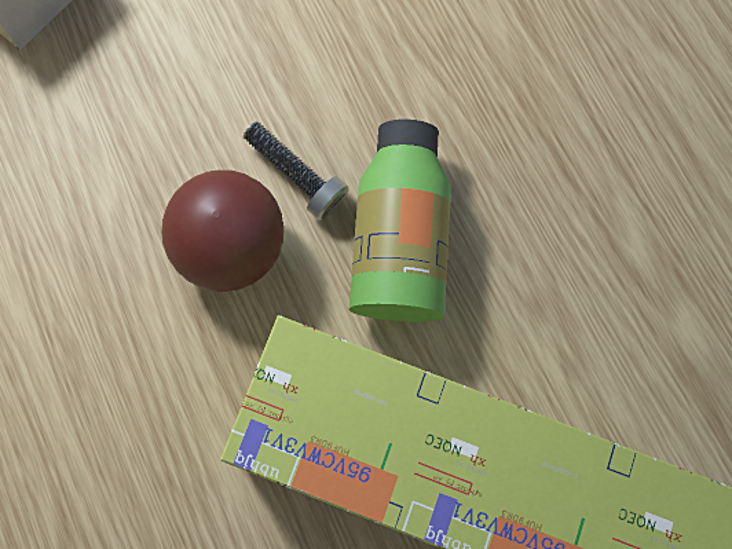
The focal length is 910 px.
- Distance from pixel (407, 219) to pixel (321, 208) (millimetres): 49
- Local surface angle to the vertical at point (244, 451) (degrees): 90
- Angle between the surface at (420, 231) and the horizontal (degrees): 19
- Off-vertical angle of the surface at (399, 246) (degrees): 85
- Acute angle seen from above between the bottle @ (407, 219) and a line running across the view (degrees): 86
